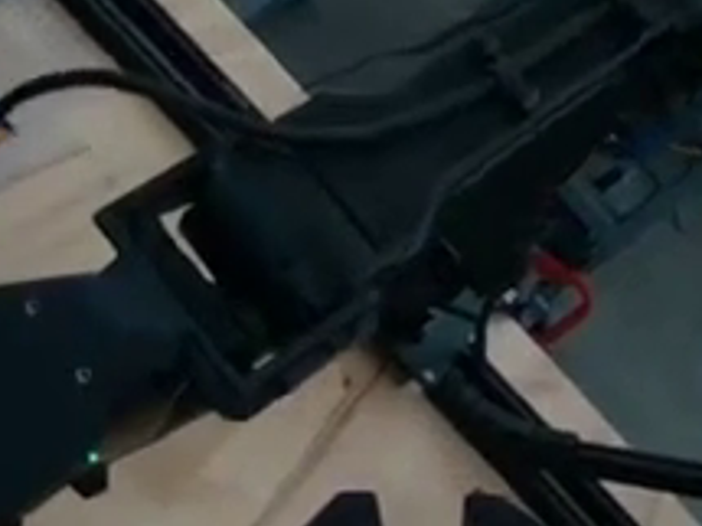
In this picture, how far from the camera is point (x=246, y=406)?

34.6 centimeters

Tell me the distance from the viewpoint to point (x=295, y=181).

36.2 centimeters

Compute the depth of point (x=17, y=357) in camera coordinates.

31.2 centimeters

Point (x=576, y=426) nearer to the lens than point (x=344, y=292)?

no

